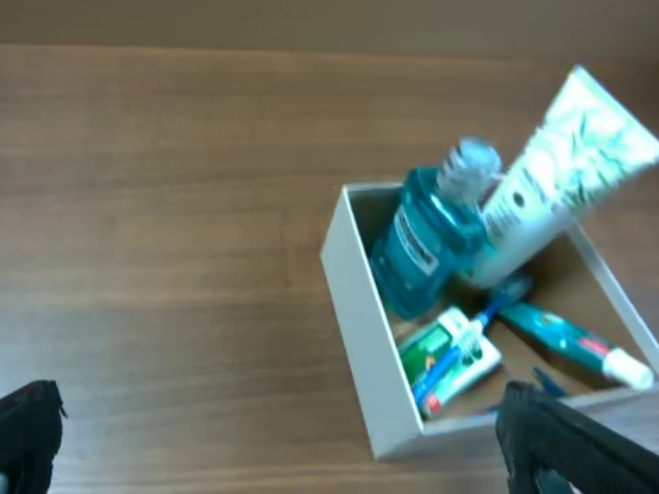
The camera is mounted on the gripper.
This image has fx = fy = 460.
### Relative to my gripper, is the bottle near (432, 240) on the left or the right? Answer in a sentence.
For the bottle near (432, 240), it's right.

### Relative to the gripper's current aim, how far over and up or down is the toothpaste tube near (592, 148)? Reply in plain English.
7.6 inches right and 0.1 inches up to line up with the toothpaste tube near (592, 148).

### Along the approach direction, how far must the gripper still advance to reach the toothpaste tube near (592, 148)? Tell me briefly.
Approx. 8.1 inches.

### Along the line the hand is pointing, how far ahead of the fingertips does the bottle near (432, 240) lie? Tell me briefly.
Roughly 8.7 inches ahead of the tips.

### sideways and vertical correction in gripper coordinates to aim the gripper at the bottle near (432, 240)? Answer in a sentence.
To center the bottle near (432, 240) on the tool axis, the gripper moves 4.2 inches right and 2.7 inches down.

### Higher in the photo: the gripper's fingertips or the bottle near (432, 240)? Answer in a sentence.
The bottle near (432, 240) is higher in the photo.

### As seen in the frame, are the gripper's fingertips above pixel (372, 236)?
No.

